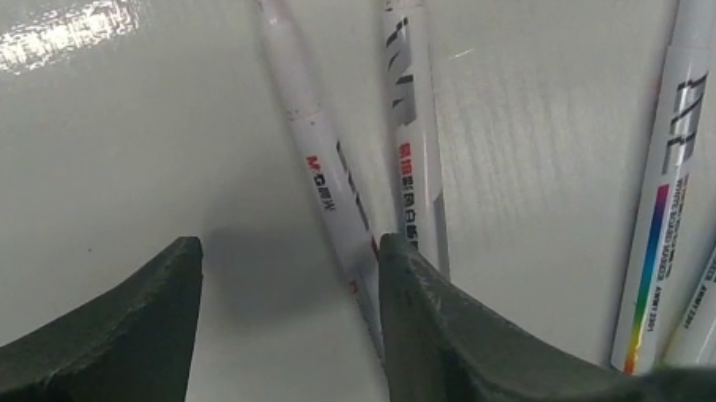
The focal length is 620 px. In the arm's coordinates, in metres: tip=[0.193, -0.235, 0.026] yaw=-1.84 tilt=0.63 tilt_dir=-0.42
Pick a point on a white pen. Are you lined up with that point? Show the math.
White pen: pixel (688, 52)
Spot straight below the gripper: (286, 231)
Error right in the image ≈ 0.101 m
Error up in the image ≈ 0.045 m
Image right, in the arm's axes = (cos(yaw), sin(yaw)) = (cos(-1.84), sin(-1.84)) = (-0.266, -0.964)
Image up, in the arm's axes = (-sin(yaw), cos(yaw)) = (0.964, -0.266)
Move = error right × image right + error up × image up = 0.101 × (-0.266, -0.964) + 0.045 × (0.964, -0.266) = (0.017, -0.109) m
Goal = tip + move = (0.193, -0.235) + (0.017, -0.109) = (0.210, -0.344) m
Distance to move = √(0.017² + (-0.109)²) = 0.110 m
Lined up (within 0.02 m)? 0.110 ≥ 0.02, so no
